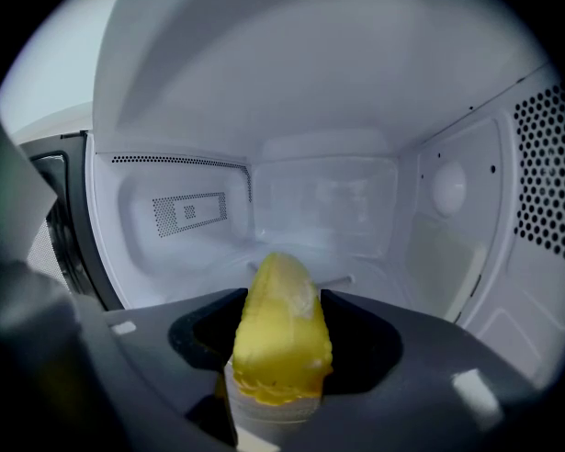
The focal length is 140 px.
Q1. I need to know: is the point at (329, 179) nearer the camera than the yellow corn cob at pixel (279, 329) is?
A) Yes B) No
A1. B

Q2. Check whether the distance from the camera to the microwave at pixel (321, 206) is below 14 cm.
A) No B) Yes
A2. A

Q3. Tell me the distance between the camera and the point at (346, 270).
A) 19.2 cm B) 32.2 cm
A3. A

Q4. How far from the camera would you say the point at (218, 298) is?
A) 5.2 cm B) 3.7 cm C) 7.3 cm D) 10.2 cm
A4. C

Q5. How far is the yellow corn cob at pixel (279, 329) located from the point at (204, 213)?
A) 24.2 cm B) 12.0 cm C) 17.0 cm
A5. A

